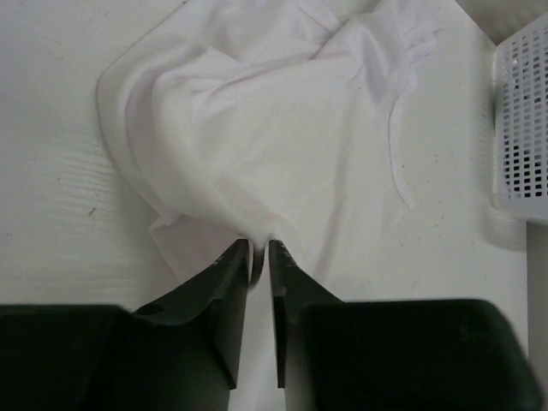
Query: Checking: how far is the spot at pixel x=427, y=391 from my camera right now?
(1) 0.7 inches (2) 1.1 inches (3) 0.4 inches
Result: (2)
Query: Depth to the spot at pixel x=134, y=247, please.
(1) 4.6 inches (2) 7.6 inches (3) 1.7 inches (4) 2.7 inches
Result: (2)
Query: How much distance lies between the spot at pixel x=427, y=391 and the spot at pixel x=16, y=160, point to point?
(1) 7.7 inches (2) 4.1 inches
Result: (1)
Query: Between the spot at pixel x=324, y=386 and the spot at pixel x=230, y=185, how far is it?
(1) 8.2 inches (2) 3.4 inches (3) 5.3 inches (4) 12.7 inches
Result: (1)
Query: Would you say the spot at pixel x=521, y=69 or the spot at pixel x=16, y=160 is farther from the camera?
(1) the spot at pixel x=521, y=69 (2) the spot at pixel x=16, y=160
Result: (1)
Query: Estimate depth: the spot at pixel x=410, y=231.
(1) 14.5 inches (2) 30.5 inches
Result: (1)
